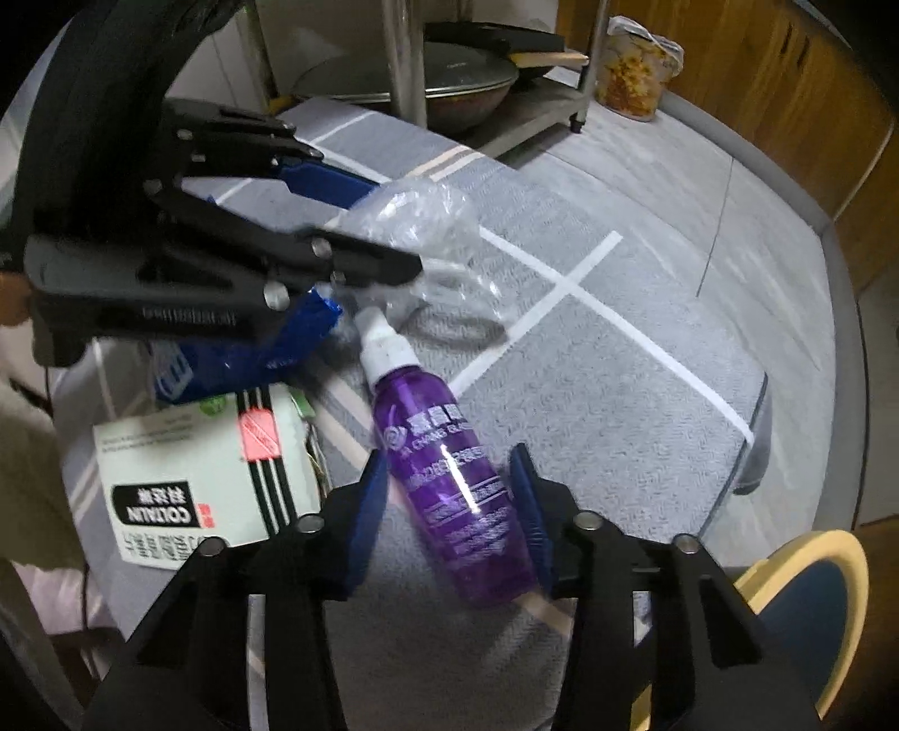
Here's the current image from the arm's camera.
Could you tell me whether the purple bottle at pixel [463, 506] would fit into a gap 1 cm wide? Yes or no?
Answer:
No.
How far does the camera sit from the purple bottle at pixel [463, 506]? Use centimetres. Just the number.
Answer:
10.2
